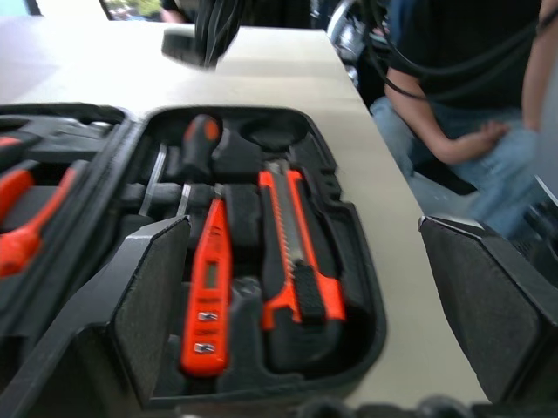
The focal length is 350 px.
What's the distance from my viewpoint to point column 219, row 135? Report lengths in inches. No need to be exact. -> 11 in
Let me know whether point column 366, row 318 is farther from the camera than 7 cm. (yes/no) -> yes
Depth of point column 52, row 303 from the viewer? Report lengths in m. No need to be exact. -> 0.14 m
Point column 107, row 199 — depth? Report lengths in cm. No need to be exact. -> 19 cm
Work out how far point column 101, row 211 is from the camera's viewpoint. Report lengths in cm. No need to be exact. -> 19 cm
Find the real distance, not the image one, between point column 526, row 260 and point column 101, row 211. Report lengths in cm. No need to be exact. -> 19 cm
